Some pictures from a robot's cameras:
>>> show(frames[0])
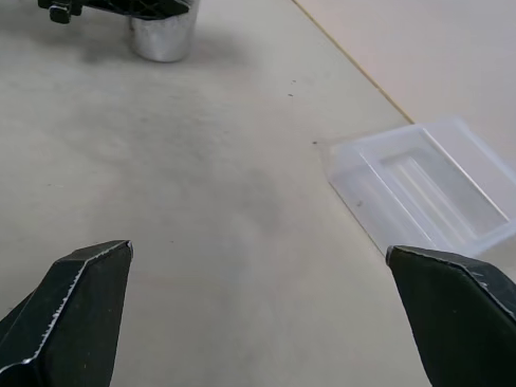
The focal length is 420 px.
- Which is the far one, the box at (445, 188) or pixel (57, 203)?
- The box at (445, 188).
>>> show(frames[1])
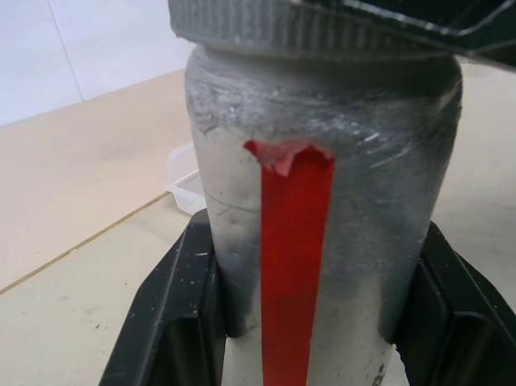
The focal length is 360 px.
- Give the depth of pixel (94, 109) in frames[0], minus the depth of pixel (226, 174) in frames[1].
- 21.2 cm.
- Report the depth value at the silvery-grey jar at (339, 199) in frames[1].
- 5.4 cm.
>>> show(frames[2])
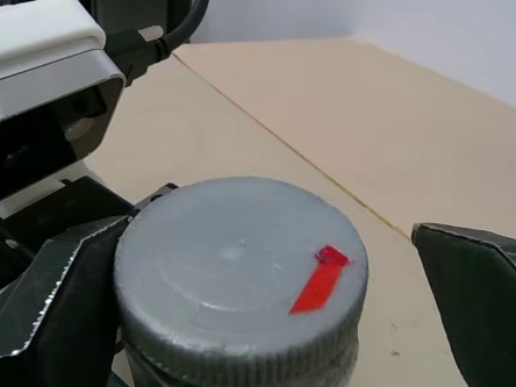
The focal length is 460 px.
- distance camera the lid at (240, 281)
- 7.9 cm.
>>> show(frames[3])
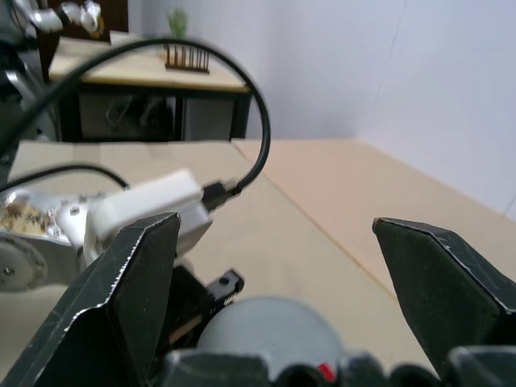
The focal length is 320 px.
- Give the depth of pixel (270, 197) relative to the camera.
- 51.6 cm.
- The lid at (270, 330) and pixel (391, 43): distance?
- 85.2 cm.
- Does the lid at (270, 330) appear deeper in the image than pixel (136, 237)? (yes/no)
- Yes.
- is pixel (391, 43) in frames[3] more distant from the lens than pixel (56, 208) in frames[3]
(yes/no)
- Yes.
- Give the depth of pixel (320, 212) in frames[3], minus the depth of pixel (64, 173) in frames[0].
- 26.1 cm.
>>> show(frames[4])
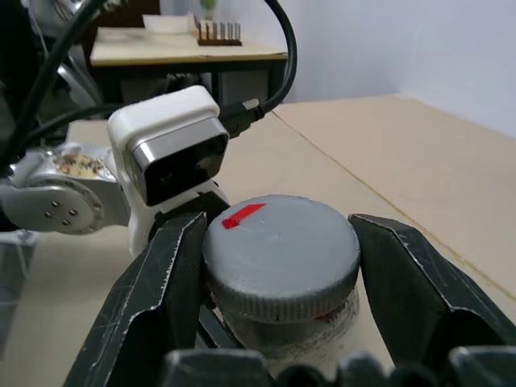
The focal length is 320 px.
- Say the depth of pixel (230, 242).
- 9.5 cm.
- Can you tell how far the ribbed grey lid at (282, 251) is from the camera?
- 9.1 cm.
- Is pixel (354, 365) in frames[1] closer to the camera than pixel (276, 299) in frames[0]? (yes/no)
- Yes.
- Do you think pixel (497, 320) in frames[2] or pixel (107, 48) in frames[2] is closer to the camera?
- Pixel (497, 320) in frames[2].
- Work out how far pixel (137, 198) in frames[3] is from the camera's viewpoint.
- 12.2 cm.
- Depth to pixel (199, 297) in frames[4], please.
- 8.9 cm.
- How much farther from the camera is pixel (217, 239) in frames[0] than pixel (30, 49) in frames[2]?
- 13.3 cm.
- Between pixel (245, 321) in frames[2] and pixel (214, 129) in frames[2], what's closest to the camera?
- Pixel (245, 321) in frames[2].
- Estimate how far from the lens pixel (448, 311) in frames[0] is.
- 8.0 cm.
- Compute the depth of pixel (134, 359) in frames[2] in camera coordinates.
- 7.5 cm.
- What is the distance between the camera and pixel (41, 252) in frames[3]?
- 19.9 cm.
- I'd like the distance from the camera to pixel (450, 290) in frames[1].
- 6.1 cm.
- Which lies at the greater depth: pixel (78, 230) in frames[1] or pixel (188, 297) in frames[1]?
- Pixel (78, 230) in frames[1].
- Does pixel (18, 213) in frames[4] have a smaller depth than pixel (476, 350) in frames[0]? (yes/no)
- No.
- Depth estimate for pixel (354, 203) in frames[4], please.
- 39.7 cm.
